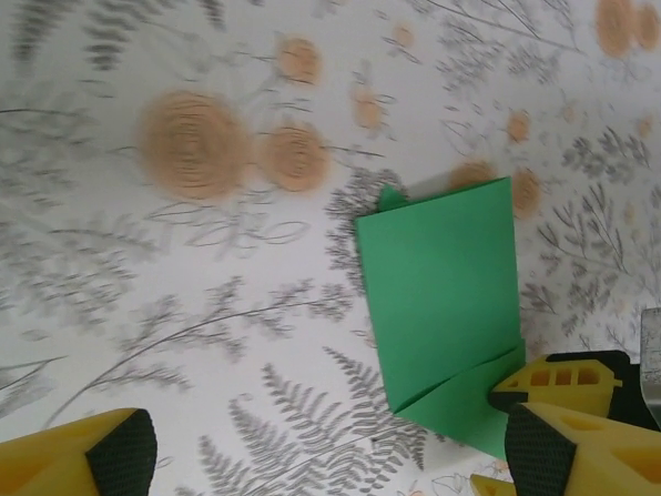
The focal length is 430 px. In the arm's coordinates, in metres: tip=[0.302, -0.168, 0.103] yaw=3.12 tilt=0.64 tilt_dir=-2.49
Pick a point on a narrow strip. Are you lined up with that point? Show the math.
Narrow strip: pixel (439, 300)
Spot straight below the gripper: (214, 341)
Offset right in the image ≈ 0.114 m
Offset up in the image ≈ 0.007 m
Image right, in the arm's axes = (cos(yaw), sin(yaw)) = (cos(3.12), sin(3.12)) = (-1.000, 0.022)
Image up, in the arm's axes = (-sin(yaw), cos(yaw)) = (-0.022, -1.000)
Move = offset right · image right + offset up · image up = 0.114 · (-1.000, 0.022) + 0.007 · (-0.022, -1.000) = (-0.114, -0.004) m
Goal = tip + move = (0.302, -0.168) + (-0.114, -0.004) = (0.188, -0.172) m
Length of the move = √((-0.114)² + (-0.004)²) = 0.114 m
Lined up (within 0.02 m)? 0.114 ≥ 0.02, so no
